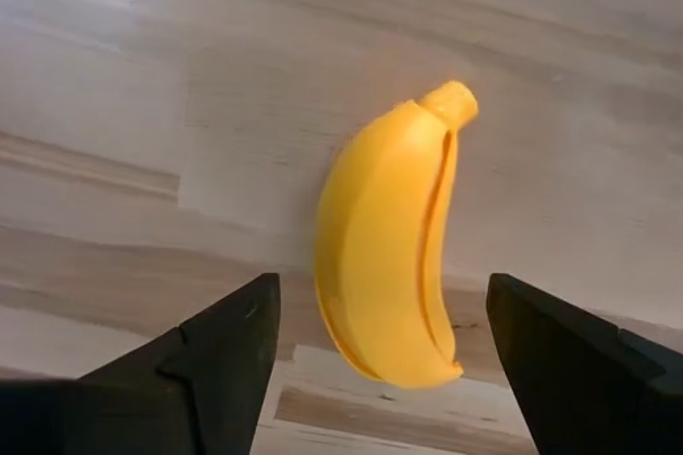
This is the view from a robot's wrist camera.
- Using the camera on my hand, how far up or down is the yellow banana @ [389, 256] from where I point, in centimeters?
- Up by 1.2 centimeters
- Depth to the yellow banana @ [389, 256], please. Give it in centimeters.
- Roughly 10.4 centimeters
